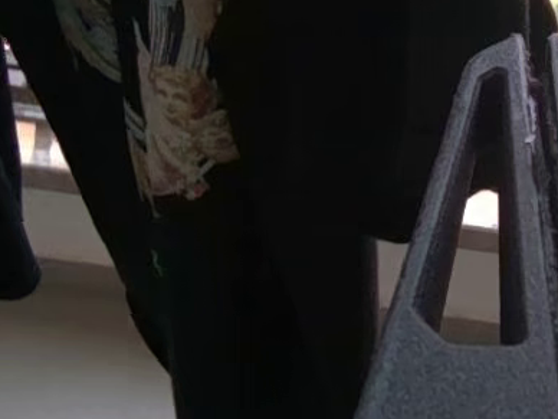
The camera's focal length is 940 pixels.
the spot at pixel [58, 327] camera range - 1.41 meters
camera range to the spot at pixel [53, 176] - 1.26 meters
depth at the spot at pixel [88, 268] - 1.42 meters
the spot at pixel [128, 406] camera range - 1.33 meters
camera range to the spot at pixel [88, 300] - 1.43 meters
